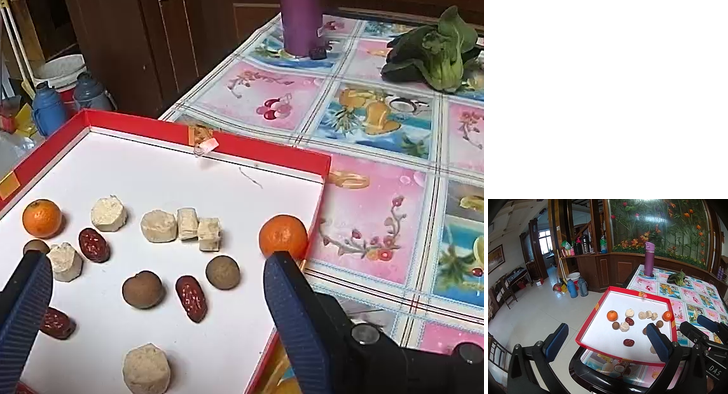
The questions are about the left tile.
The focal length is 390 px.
**What depth does the camera see the red-rimmed tray at <314, 161> at (inches)?**
12.6 inches

**Is the green leafy vegetable at <439, 55> more remote from the camera than the spot at <24, 344>? Write 1 for yes and 0 for no.**
1

**Need depth of the spot at <452, 23> from the camera. Measure in inches.**
15.6 inches

**From the camera's viewpoint, is the spot at <140, 366> closer in than the spot at <10, 150>? Write 1 for yes and 0 for no.**
1

**If you stretched a string from the spot at <69, 134> straight to the red-rimmed tray at <314, 161>, how long would it be (inches)?**
9.4 inches

**which is deeper the spot at <8, 117> or the spot at <59, 214>**
the spot at <8, 117>

**What's the camera's distance to the spot at <69, 134> (inches)?**
14.1 inches

**Find the distance between the green leafy vegetable at <439, 55> and the spot at <24, 344>. Measure in inches.**
18.4 inches

